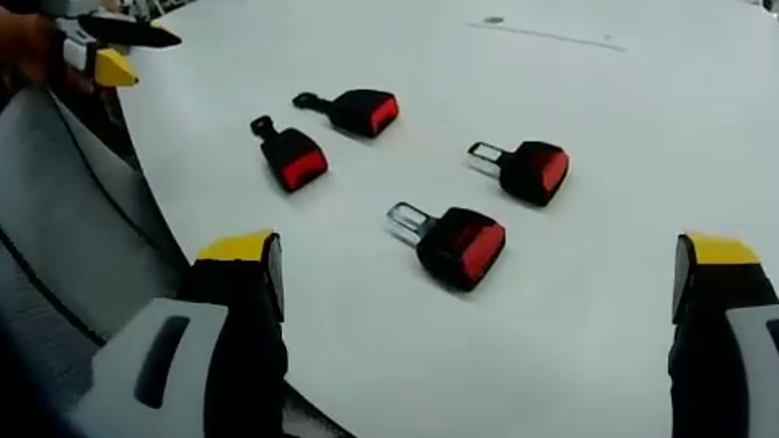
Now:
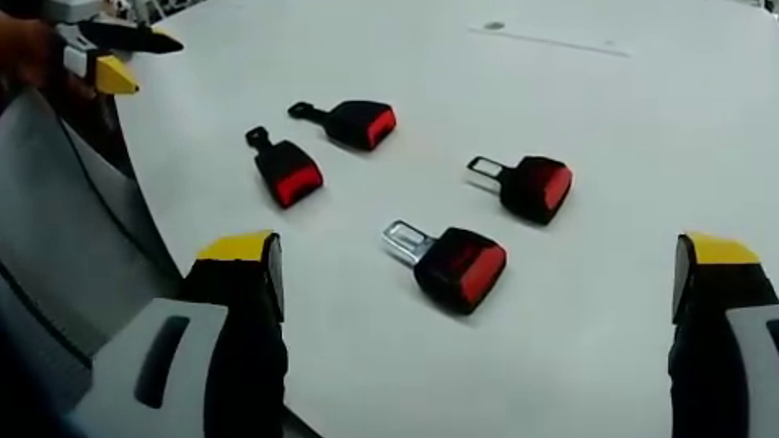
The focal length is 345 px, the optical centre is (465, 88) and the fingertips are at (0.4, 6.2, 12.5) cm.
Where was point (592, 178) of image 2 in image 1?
[589, 164]
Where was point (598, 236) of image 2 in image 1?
[596, 219]
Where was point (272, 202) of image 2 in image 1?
[278, 187]
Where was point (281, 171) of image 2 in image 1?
[286, 157]
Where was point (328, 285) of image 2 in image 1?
[332, 267]
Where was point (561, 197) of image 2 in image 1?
[559, 180]
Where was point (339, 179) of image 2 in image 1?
[344, 165]
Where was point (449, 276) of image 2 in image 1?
[451, 253]
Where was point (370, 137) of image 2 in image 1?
[374, 125]
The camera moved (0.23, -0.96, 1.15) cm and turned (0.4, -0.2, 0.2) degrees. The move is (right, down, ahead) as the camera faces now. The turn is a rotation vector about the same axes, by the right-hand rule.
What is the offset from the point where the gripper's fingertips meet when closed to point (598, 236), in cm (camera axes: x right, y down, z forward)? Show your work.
Same point in image 1: (596, 219)
Lens distortion: too large to triangulate
Depth by eye ≈ 24.1 cm
Right of the camera ≈ 10.6 cm
Down from the camera ≈ 11.8 cm
From the fingertips = (right, down, depth) - fingertips = (10.6, 11.8, 24.1) - (0.4, 6.2, 12.5) = (10.2, 5.6, 11.6) cm
Would closing now pinch that exact spot? no
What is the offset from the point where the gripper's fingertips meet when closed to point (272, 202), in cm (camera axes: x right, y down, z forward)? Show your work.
Same point in image 1: (278, 187)
Lens distortion: too large to triangulate
Depth by eye ≈ 28.6 cm
Right of the camera ≈ -18.8 cm
Down from the camera ≈ 11.2 cm
From the fingertips = (right, down, depth) - fingertips = (-18.8, 11.2, 28.6) - (0.4, 6.2, 12.5) = (-19.2, 5.0, 16.1) cm
Would closing now pinch that exact spot? no
